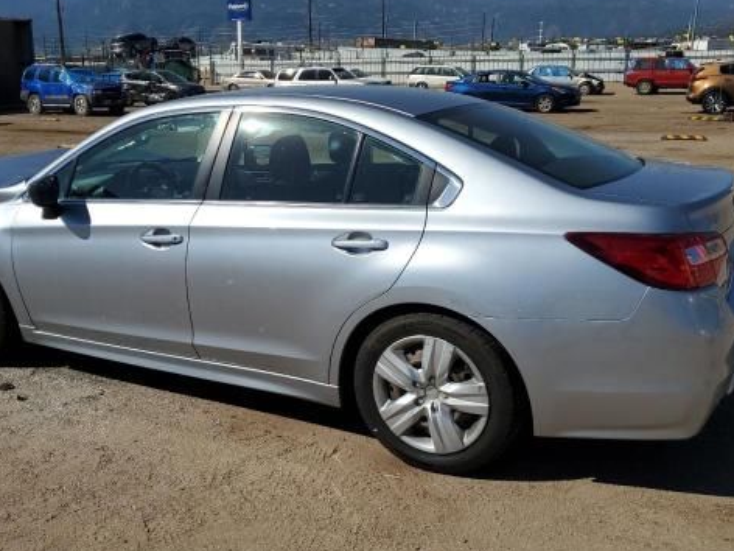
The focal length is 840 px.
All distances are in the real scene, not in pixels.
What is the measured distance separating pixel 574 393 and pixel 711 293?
0.63 metres

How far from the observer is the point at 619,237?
3.15 m

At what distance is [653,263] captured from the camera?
312 cm

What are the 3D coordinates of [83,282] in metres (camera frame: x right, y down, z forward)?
(-1.46, 0.04, 4.24)

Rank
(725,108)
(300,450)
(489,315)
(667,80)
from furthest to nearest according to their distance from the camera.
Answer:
(667,80) → (725,108) → (300,450) → (489,315)

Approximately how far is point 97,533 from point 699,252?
251 cm

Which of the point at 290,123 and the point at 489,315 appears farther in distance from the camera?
the point at 290,123

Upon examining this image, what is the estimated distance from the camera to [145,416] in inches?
164

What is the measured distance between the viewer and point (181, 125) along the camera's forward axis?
413 centimetres

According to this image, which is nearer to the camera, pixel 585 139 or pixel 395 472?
pixel 395 472

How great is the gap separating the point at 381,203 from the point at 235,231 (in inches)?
28.0

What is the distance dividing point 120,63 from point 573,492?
55766 mm

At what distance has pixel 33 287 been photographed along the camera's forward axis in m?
4.43

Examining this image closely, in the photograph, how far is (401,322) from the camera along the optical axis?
345cm

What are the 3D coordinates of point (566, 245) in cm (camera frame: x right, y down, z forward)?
(75, -11, 319)

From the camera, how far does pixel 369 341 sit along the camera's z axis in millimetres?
3548

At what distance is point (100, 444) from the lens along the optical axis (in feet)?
12.7

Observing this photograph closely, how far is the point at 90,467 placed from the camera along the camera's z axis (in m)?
3.65

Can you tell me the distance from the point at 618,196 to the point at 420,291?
33.9 inches

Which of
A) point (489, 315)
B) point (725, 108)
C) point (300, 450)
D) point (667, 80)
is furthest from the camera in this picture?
point (667, 80)

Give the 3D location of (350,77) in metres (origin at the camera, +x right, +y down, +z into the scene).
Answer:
(-0.68, -8.17, 34.50)

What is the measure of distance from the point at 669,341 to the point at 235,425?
2050mm
